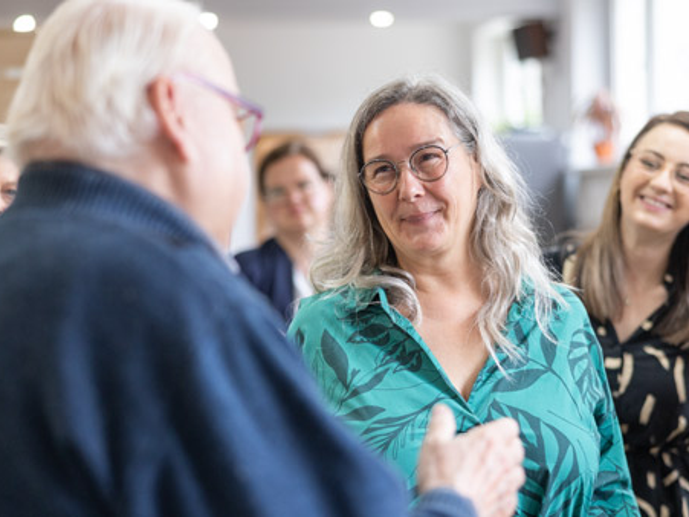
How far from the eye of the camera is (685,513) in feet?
7.80

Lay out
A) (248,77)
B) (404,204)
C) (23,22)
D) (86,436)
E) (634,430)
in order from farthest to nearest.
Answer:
(248,77) → (23,22) → (634,430) → (404,204) → (86,436)

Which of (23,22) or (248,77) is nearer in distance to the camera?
(23,22)

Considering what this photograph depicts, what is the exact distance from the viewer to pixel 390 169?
1897mm

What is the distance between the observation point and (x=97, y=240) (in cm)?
86

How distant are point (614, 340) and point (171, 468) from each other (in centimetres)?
187

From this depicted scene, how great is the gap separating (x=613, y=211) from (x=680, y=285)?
0.28 metres

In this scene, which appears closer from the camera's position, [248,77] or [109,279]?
[109,279]

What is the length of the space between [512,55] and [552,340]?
26.1 feet

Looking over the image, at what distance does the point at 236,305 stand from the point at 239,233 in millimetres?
9157

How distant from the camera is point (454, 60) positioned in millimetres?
10317

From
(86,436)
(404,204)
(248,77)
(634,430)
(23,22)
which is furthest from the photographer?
(248,77)

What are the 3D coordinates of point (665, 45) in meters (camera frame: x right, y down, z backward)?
(2.18, -1.45, -6.46)

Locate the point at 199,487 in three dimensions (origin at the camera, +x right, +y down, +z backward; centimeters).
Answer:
(-13, 20, -85)

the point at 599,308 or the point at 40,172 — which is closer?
the point at 40,172

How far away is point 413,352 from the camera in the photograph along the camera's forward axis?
69.5 inches

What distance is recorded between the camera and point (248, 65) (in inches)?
395

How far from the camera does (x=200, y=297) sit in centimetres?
85

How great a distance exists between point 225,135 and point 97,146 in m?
0.14

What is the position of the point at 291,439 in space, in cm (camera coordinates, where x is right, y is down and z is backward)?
(-5, 17, -89)

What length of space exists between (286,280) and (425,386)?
211 centimetres

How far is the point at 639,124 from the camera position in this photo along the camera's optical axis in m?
6.88

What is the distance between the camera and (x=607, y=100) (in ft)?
21.0
